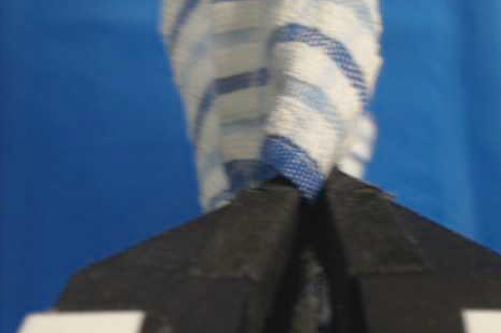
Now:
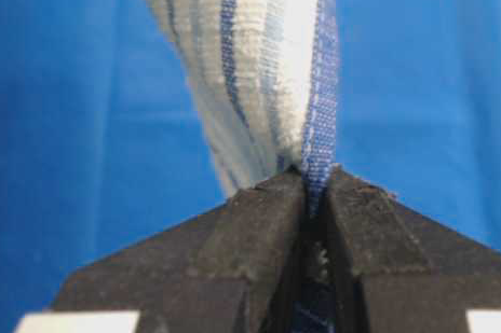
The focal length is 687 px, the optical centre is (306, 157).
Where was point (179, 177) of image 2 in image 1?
[117, 90]
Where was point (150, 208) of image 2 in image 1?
[83, 127]
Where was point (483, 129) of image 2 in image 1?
[473, 41]
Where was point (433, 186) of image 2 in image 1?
[414, 107]
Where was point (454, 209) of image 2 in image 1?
[436, 134]
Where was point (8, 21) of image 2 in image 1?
out of view
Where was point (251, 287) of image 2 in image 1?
on the gripper
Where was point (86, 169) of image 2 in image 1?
[7, 79]
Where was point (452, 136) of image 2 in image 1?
[438, 48]
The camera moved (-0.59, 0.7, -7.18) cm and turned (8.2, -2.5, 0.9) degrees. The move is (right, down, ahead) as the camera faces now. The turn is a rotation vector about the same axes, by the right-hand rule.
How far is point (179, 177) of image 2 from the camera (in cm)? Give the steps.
Same point in image 1: (117, 90)
Lens distortion: small
Corrected for the turn = (117, 90) rotated by (-8.2, 2.5, -0.9) degrees = (149, 191)
Shift in x = 149 − 179 = -30 px
Pixels from centre = 149 − 306 = -157 px
Depth = (focal length × move right − pixels from centre × move ahead) / shift = (687 × (-0.59) − (-157) × (-7.18)) / (-30) = (-405.33 − 1127.26) / (-30) = -1532.59 / (-30) = 51.1 cm
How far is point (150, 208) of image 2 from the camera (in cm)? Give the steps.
Same point in image 1: (83, 127)
Lens distortion: small
Corrected for the turn = (83, 127) rotated by (-8.2, 2.5, -0.9) degrees = (115, 229)
Shift in x = 115 − 150 = -35 px
Pixels from centre = 115 − 306 = -191 px
Depth = (focal length × move right − pixels from centre × move ahead) / shift = (687 × (-0.59) − (-191) × (-7.18)) / (-35) = (-405.33 − 1371.38) / (-35) = -1776.71 / (-35) = 50.8 cm
